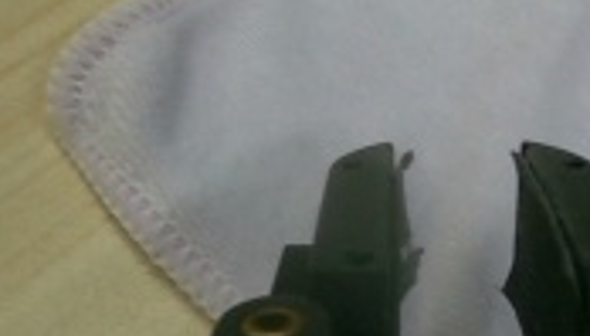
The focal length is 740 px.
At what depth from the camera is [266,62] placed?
4.73 inches

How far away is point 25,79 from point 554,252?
3.68 inches

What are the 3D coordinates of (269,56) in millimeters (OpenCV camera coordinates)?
(-4, -18, 121)

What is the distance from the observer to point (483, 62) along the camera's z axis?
5.16 inches

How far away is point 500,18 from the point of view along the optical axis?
0.14m

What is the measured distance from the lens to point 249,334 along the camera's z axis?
6.8 centimetres

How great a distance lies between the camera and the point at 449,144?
11.6 centimetres

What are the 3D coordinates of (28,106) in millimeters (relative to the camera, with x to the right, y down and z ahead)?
(-44, -10, 128)

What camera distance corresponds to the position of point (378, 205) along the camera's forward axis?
0.279 feet

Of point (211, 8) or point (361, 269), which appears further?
point (211, 8)

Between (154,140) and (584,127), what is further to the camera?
(584,127)

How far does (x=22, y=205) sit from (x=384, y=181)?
0.06 m

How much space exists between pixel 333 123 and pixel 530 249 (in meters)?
0.04

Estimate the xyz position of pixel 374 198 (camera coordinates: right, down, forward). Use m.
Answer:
(0.010, 0.004, 0.087)

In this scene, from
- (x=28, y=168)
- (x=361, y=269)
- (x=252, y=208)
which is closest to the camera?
(x=361, y=269)

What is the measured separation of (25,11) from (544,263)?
10.1cm

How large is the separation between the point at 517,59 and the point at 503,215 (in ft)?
0.13

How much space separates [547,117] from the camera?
0.13 meters

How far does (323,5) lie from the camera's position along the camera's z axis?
0.13 m

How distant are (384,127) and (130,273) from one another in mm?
45

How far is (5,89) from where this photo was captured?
0.424ft

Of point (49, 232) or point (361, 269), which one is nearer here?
point (361, 269)

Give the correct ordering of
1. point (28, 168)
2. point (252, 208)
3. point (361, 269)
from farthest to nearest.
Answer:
point (28, 168)
point (252, 208)
point (361, 269)
